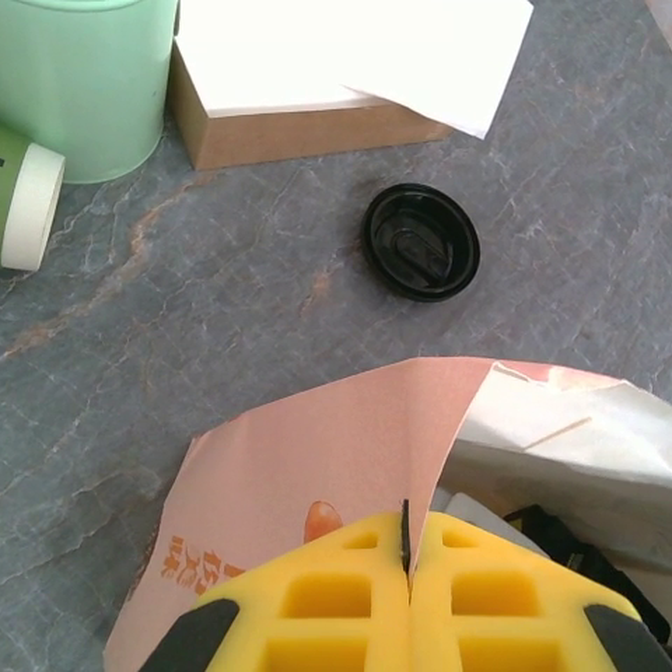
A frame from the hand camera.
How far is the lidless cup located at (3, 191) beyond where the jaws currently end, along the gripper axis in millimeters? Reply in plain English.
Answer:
Counting only the direction the gripper points, the lidless cup located at (3, 191) is ahead of the jaw tips by 173 mm.
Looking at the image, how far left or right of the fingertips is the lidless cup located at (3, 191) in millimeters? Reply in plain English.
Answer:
Compared with the fingertips, the lidless cup located at (3, 191) sits off to the side by 180 mm to the left.
